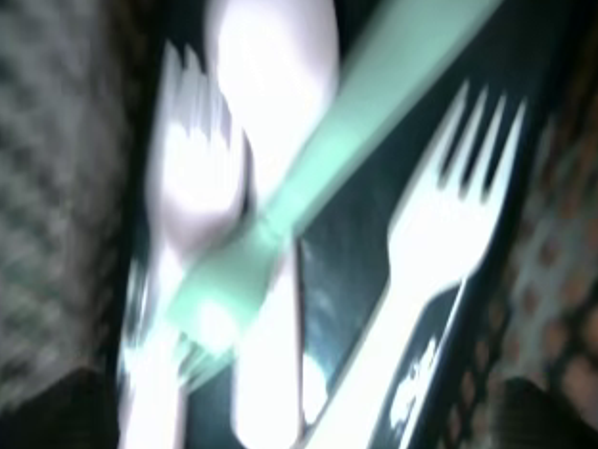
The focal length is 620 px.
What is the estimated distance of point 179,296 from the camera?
0.197 meters

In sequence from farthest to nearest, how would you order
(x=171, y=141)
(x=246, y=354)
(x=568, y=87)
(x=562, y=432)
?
(x=246, y=354)
(x=171, y=141)
(x=568, y=87)
(x=562, y=432)

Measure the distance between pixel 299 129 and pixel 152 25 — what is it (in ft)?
0.161

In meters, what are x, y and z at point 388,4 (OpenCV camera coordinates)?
(0.024, -0.059, 0.163)

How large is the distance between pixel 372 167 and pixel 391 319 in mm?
49

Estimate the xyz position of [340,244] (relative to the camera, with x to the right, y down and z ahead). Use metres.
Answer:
(0.012, 0.006, 0.188)

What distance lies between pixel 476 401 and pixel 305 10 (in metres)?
0.125

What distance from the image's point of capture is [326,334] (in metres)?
0.199

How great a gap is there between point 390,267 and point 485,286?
2.9 centimetres

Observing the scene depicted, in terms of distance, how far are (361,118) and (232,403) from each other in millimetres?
105

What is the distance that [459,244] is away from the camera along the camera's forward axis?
0.601ft

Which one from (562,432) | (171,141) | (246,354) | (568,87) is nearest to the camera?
(562,432)

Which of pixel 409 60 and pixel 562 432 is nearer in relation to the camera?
pixel 562 432

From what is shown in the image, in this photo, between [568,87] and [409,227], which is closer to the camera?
[568,87]

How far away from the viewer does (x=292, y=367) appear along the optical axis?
204mm

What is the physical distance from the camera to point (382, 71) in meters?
0.169

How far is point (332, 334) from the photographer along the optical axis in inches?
7.81

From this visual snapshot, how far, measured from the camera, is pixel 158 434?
220mm

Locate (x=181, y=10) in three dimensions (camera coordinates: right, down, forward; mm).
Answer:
(-33, -59, 169)

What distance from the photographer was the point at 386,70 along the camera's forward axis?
16.8cm

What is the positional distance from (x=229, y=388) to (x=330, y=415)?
3.5 centimetres

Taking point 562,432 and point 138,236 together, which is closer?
point 562,432

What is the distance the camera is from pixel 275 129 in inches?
7.00
